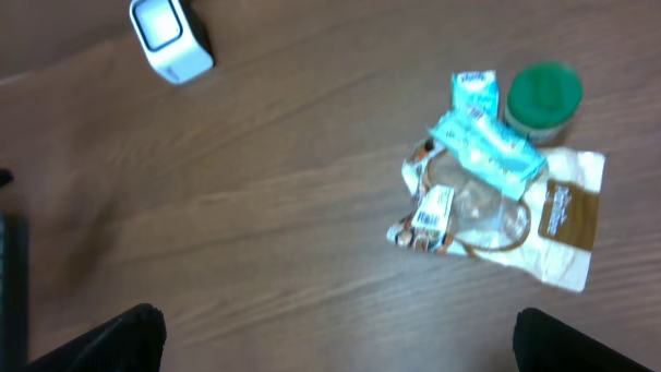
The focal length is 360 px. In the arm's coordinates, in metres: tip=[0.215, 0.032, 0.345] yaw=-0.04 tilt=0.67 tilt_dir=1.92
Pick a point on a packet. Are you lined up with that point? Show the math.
Packet: pixel (531, 234)
Where the gripper would land, going straight down: (431, 274)
Offset right in the picture ≈ 0.108 m
Offset up in the picture ≈ 0.046 m
Picture right, in the arm's axes = (cos(yaw), sin(yaw)) = (cos(-0.04), sin(-0.04)) = (0.999, -0.040)
Picture up, in the arm's axes = (-sin(yaw), cos(yaw)) = (0.040, 0.999)
Move = offset right × picture right + offset up × picture up = 0.108 × (0.999, -0.040) + 0.046 × (0.040, 0.999) = (0.110, 0.042) m
New position = tip + move = (0.215, 0.032) + (0.110, 0.042) = (0.325, 0.074) m
Distance to move = √(0.110² + 0.042²) = 0.118 m
Lined up (within 0.02 m)? 0.118 ≥ 0.02, so no
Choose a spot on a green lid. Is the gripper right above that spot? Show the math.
Green lid: pixel (543, 98)
Where the gripper would land, going straight down: (431, 274)
Offset right in the picture ≈ 0.120 m
Offset up in the picture ≈ 0.176 m
Picture right, in the arm's axes = (cos(yaw), sin(yaw)) = (cos(-0.04), sin(-0.04)) = (0.999, -0.040)
Picture up, in the arm's axes = (-sin(yaw), cos(yaw)) = (0.040, 0.999)
Move = offset right × picture right + offset up × picture up = 0.120 × (0.999, -0.040) + 0.176 × (0.040, 0.999) = (0.127, 0.171) m
New position = tip + move = (0.215, 0.032) + (0.127, 0.171) = (0.342, 0.203) m
Distance to move = √(0.127² + 0.171²) = 0.213 m
Lined up (within 0.02 m)? 0.213 ≥ 0.02, so no
